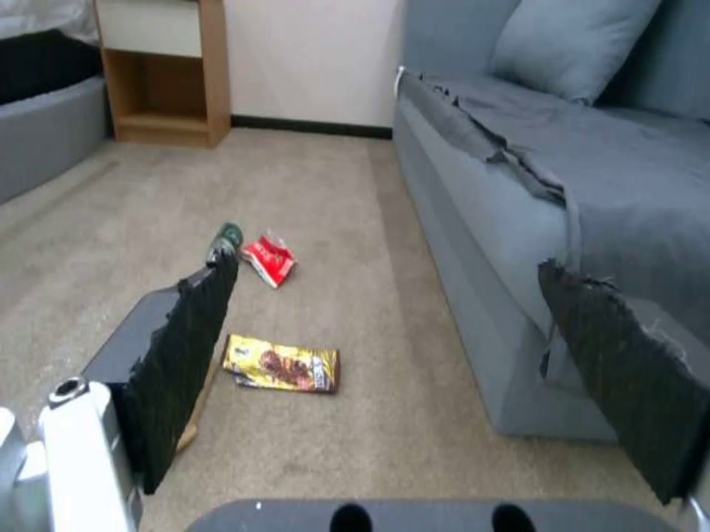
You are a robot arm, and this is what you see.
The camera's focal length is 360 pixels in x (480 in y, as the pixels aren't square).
Input: Straight-line distance, pixel (218, 125) to pixel (536, 467)? Measure in meters.
Output: 1.56 meters
Input: Estimate the real-world distance between pixel (200, 222) and pixel (492, 28). Measure in meters.
Output: 1.34 meters
Input: what depth is pixel (625, 188) at
Measure in meters.
Output: 0.47 meters
Input: Say the depth of pixel (218, 125). Measure in meters.
Output: 1.61 meters
Input: Does pixel (495, 103) lie farther from the camera than pixel (536, 467)?
Output: Yes
Input: Camera-wise, pixel (200, 222) or pixel (186, 31), which is closer?
Output: Pixel (200, 222)
